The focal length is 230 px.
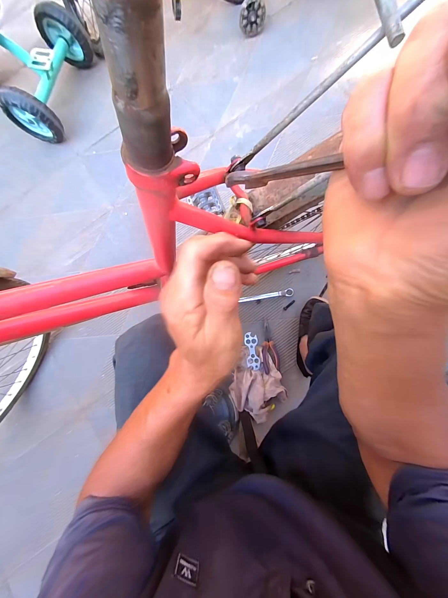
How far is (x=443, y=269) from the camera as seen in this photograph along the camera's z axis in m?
0.08

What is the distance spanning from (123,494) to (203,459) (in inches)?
6.67

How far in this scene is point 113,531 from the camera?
0.694 feet

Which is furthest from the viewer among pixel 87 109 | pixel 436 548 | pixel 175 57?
pixel 87 109

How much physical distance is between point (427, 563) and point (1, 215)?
1551mm

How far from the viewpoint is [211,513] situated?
301 millimetres

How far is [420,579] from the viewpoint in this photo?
0.16 m

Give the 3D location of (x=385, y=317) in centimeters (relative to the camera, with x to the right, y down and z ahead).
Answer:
(8.1, 0.9, 11.5)

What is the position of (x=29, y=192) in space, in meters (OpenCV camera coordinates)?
(-0.910, -0.496, 1.070)

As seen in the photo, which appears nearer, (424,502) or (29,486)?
(424,502)

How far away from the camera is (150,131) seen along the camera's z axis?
11.0cm

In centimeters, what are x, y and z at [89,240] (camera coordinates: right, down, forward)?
(-54.4, -23.5, 92.8)

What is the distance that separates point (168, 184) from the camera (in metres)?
0.14

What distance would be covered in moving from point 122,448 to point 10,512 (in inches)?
42.10

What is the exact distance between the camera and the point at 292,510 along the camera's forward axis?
25.8cm

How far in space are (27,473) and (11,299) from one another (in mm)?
983

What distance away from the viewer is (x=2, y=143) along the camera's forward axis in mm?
1033

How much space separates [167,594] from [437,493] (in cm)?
23.1

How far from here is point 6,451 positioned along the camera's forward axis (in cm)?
82.6

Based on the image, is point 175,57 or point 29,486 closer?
point 29,486

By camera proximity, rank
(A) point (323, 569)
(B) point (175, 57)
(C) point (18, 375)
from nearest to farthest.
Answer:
1. (A) point (323, 569)
2. (C) point (18, 375)
3. (B) point (175, 57)

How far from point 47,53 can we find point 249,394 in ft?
4.62

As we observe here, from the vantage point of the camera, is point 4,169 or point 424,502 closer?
point 424,502
